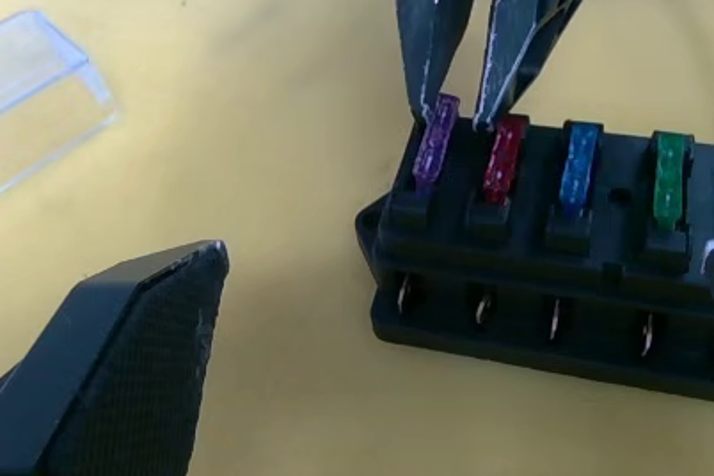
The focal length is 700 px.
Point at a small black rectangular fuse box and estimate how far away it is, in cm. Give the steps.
Position in the image: (597, 293)
Edges: (542, 369), (562, 130)
Span in pixels = sqrt((562 - 542)^2 + (369 - 130)^2) = 240 px
Physical span ≈ 5.0 cm
Depth = focal length * physical span / span in pixels = 700 * 5.0 / 240 = 14.6 cm
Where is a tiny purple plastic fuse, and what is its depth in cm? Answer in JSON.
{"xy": [436, 142], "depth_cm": 14.5}
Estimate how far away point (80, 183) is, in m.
0.191
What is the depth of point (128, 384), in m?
0.070
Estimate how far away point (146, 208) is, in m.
0.184
